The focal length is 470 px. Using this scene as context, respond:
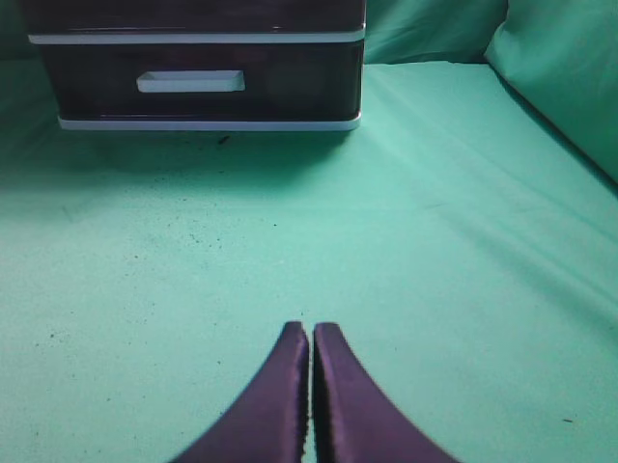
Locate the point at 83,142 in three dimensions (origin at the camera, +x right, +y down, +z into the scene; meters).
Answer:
(-0.228, -0.072, 0.478)

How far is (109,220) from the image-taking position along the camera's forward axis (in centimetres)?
36.8

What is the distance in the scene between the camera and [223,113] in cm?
48.0

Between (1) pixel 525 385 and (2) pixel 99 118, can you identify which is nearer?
(1) pixel 525 385

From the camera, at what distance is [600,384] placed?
236 mm

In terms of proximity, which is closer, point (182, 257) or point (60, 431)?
point (60, 431)

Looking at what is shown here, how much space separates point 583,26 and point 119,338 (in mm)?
465

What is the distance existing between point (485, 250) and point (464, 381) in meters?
0.109

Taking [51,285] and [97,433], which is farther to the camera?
[51,285]

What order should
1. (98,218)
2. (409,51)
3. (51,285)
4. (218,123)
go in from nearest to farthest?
(51,285) → (98,218) → (218,123) → (409,51)

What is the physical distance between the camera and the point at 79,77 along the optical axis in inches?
18.69

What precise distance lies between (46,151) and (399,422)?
0.486 m

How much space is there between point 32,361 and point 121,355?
0.049m

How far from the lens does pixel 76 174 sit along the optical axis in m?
0.429

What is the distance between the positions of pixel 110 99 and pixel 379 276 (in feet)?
1.130

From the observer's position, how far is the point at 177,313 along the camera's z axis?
28.6 centimetres

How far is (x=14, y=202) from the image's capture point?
0.395 m

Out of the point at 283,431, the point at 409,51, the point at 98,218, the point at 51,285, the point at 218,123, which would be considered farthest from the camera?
the point at 409,51

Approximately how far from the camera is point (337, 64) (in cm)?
44.6

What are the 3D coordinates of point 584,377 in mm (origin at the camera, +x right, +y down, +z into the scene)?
(137, 82, 239)

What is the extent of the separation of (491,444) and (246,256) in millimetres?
184

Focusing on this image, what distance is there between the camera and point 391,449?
0.066m

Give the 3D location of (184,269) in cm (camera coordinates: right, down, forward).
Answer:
(-8.5, 3.7, 31.8)
